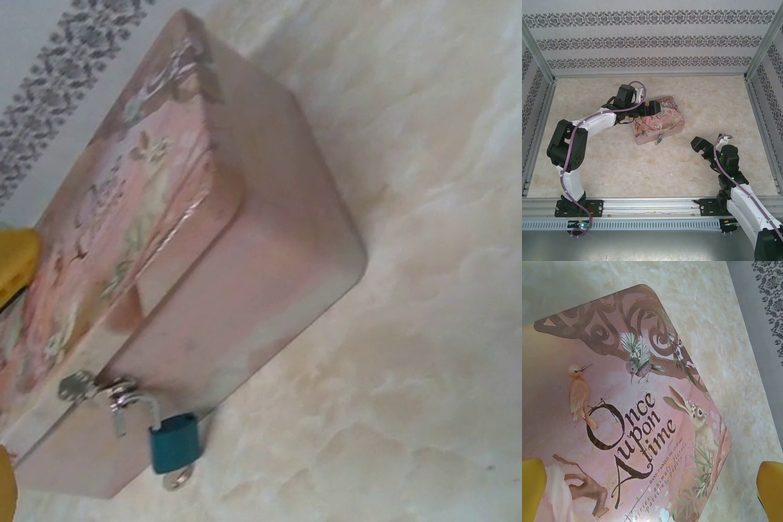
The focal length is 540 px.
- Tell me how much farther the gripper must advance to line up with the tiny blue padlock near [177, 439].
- 5 inches
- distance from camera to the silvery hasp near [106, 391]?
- 10 inches
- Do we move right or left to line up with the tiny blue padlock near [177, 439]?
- left
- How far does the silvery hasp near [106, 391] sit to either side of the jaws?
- left by 3 inches
